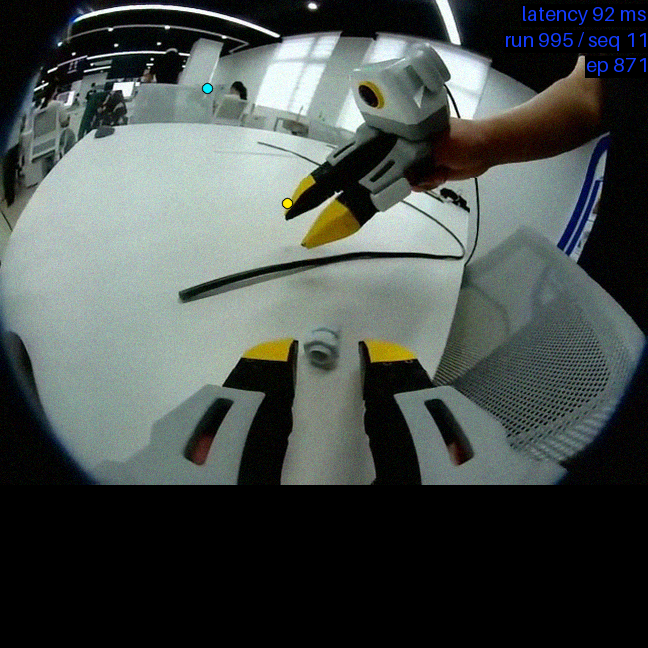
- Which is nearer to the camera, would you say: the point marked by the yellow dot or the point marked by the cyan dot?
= point marked by the yellow dot
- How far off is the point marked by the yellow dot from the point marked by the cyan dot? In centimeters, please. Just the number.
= 108.7
